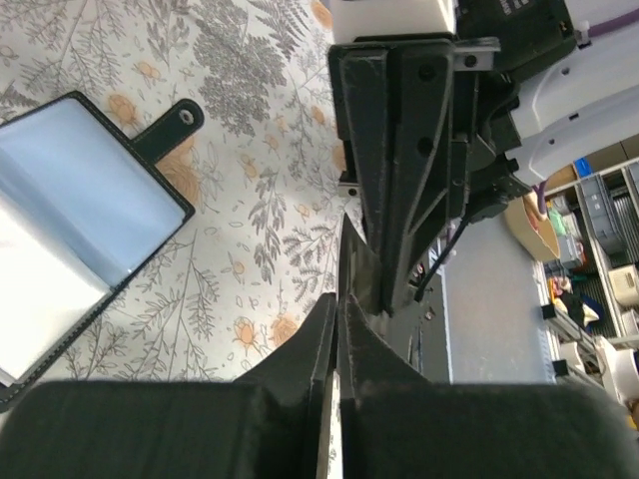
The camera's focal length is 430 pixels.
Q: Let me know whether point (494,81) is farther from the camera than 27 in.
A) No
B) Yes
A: A) No
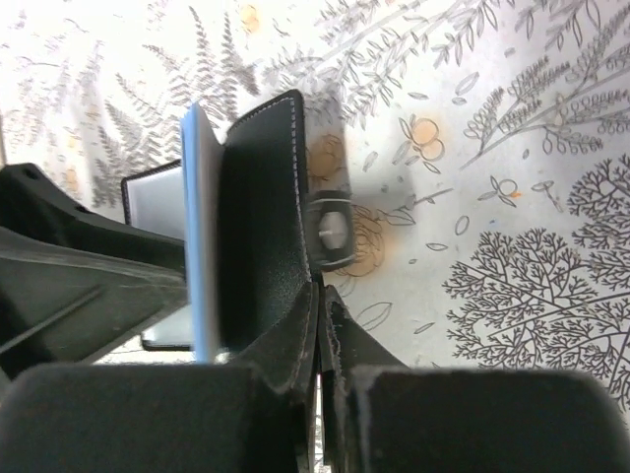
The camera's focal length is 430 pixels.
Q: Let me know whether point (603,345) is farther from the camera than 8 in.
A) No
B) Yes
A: A) No
